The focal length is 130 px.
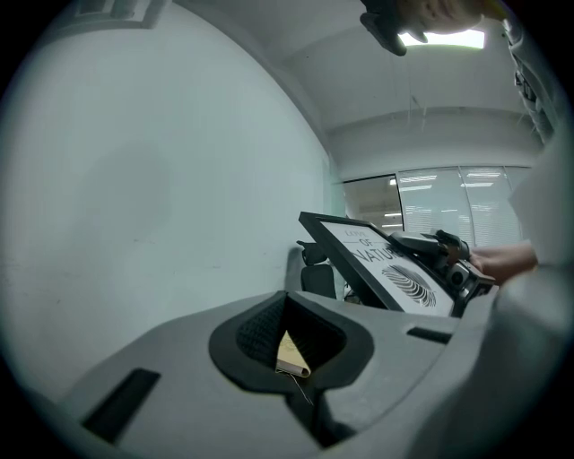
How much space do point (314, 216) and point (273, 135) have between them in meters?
0.903

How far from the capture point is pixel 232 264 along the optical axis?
0.550 metres

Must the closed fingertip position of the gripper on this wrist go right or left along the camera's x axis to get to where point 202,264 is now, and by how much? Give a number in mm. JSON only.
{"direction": "left", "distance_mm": 318}

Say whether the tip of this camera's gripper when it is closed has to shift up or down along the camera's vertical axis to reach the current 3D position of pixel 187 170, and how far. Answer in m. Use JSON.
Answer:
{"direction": "up", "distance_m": 0.263}

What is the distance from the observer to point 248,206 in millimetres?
641

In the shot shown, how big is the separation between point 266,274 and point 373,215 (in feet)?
17.078

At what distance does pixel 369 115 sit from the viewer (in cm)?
172.8

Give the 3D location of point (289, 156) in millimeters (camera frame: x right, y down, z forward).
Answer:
(18, -553, 963)

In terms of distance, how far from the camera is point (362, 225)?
0.218 metres

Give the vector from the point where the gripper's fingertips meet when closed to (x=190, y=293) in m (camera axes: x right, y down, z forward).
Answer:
(-0.347, 0.176, 0.282)

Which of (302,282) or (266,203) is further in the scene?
(266,203)

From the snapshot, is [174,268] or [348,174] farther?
[348,174]

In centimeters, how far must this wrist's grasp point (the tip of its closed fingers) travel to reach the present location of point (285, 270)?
77.8

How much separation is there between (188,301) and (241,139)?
75.7 centimetres

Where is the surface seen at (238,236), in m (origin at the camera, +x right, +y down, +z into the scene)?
(-0.217, 0.034, 0.583)

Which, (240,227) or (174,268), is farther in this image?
(240,227)

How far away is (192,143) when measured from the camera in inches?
16.05

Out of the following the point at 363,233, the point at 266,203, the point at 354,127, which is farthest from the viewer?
the point at 354,127

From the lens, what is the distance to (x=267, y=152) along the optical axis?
76.3 centimetres

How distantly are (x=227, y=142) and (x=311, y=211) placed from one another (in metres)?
0.885

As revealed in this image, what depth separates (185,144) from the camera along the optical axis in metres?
0.385

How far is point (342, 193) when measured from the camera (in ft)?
6.746

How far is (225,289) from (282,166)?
815 millimetres

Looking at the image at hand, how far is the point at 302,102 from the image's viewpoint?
5.073ft

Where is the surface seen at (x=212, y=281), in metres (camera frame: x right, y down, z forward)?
(-0.289, 0.203, 0.466)

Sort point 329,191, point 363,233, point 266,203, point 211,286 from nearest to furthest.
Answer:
1. point 363,233
2. point 211,286
3. point 266,203
4. point 329,191

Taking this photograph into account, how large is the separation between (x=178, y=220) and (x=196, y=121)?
41.3 centimetres
